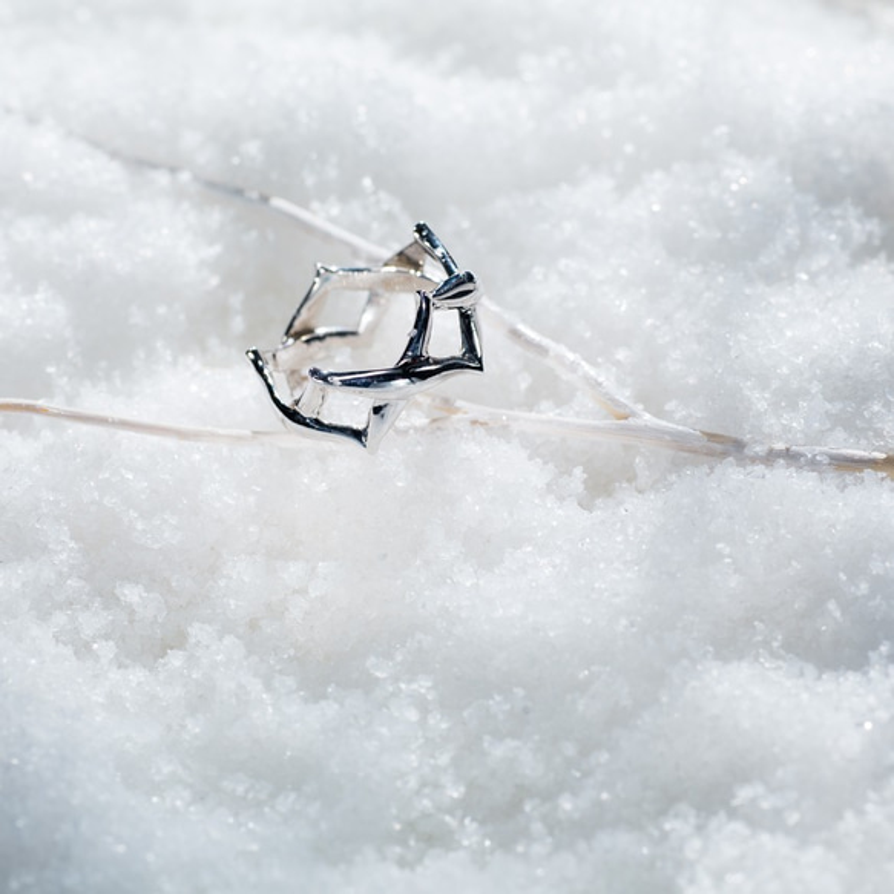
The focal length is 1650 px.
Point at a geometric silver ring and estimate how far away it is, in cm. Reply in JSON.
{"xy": [370, 384], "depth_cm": 14.4}
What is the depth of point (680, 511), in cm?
14.3
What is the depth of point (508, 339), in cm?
15.9
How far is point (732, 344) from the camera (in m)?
0.15
